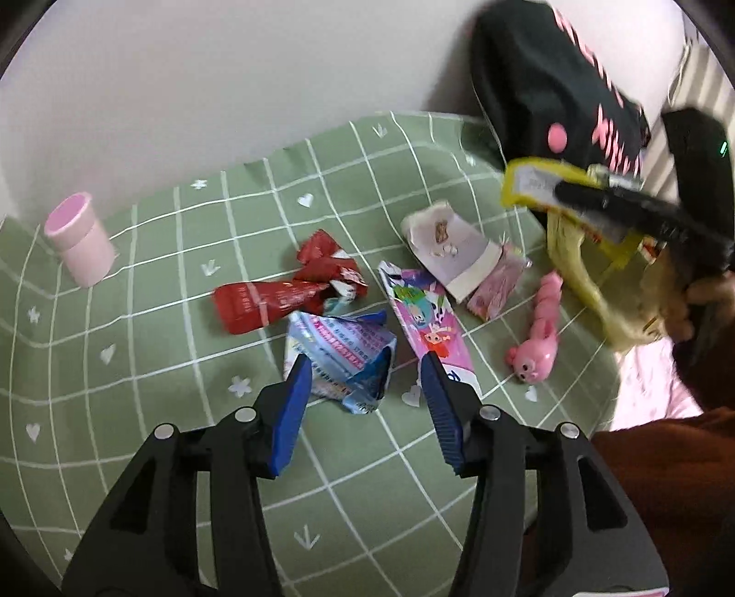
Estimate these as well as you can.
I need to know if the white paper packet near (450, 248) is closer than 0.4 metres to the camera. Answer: yes
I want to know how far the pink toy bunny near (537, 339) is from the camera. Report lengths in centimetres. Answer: roughly 19.3 centimetres
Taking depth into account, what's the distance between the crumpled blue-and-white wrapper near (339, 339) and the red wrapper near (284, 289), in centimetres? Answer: roughly 4.9 centimetres
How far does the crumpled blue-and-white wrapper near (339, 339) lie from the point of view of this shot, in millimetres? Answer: roughly 177 millimetres
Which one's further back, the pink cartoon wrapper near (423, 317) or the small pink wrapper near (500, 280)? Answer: the small pink wrapper
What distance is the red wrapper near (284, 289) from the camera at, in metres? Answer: roughly 0.179 metres
